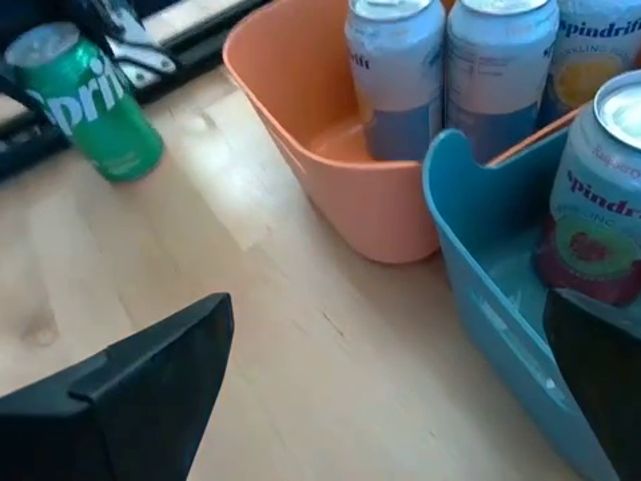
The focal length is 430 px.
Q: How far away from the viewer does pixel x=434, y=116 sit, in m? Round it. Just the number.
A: 0.31
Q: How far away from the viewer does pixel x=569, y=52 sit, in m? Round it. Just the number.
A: 0.26
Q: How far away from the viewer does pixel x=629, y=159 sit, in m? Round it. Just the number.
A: 0.16
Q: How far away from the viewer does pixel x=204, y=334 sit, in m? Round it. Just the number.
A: 0.09
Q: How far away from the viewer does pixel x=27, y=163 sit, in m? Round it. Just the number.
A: 0.46
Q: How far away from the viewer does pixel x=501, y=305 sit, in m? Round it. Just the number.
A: 0.15
